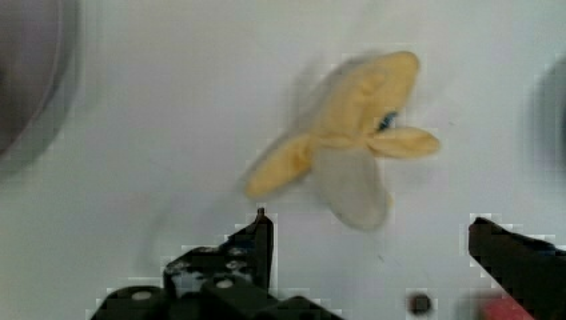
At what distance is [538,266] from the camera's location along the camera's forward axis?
12.5cm

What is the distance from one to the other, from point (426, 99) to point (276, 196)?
115mm

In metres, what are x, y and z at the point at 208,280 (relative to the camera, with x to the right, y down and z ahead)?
(-0.021, 0.032, 0.106)

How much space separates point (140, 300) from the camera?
0.095 metres

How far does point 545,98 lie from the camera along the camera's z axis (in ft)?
0.840

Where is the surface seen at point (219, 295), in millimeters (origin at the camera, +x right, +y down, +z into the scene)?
(-16, 33, 98)

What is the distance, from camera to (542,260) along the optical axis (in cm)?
12.3

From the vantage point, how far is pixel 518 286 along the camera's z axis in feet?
0.443

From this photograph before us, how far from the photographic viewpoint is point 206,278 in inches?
4.23

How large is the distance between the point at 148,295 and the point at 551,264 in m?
0.111

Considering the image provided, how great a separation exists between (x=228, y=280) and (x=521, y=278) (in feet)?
0.314

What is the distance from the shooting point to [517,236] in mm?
140

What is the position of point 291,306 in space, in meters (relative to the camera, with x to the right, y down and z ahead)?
(0.001, 0.031, 0.085)

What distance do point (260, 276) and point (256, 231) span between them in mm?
26

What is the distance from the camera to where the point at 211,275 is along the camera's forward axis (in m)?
0.109

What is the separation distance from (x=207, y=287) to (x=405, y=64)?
0.631 ft

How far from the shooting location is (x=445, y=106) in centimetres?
26.2
